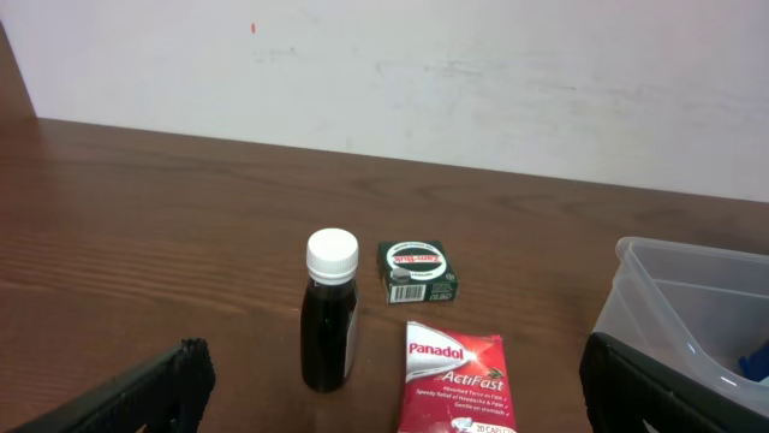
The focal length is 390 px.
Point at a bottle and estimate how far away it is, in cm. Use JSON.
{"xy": [329, 306], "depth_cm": 22.9}
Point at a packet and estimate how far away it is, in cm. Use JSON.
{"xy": [458, 401], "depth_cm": 23.4}
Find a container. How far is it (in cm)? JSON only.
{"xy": [661, 322], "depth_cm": 23.7}
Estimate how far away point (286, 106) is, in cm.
58.1
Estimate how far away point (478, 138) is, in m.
0.585
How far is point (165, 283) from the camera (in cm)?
33.9
